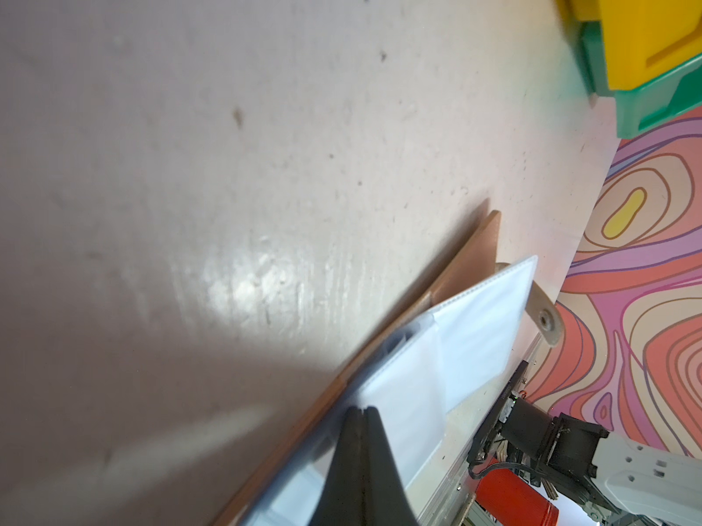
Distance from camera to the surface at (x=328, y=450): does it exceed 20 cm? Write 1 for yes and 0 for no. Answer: 0
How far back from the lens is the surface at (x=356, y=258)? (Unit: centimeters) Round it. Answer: Close to 8 cm.
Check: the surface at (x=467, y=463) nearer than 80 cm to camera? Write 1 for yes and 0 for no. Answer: 1
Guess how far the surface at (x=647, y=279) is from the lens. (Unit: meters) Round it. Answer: Its depth is about 0.53 m.
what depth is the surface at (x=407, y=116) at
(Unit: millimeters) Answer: 74 mm.
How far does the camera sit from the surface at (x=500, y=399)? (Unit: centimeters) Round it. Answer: The surface at (x=500, y=399) sits about 44 cm away.
